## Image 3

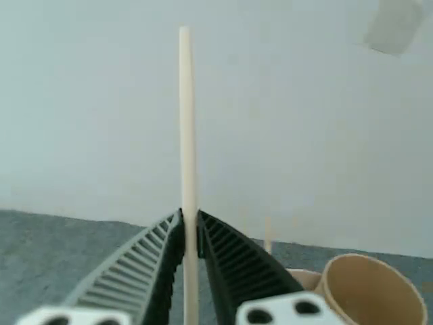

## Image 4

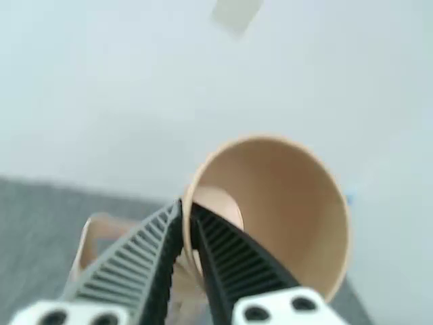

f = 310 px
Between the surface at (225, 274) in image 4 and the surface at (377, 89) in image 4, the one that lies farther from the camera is the surface at (377, 89) in image 4.
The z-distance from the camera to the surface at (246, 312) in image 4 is 7.2 cm.
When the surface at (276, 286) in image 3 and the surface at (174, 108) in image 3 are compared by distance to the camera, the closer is the surface at (276, 286) in image 3.
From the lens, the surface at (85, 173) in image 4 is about 58.0 cm away.
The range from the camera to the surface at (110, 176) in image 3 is 47.4 cm.
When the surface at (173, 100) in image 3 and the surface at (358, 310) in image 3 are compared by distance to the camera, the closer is the surface at (358, 310) in image 3.
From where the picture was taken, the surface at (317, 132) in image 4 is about 66.1 cm away.
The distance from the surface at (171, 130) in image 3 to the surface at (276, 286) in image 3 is 35.0 cm.
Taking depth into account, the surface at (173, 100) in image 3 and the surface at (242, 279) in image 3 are 32.1 cm apart.
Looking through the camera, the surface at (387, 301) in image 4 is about 64.4 cm away.
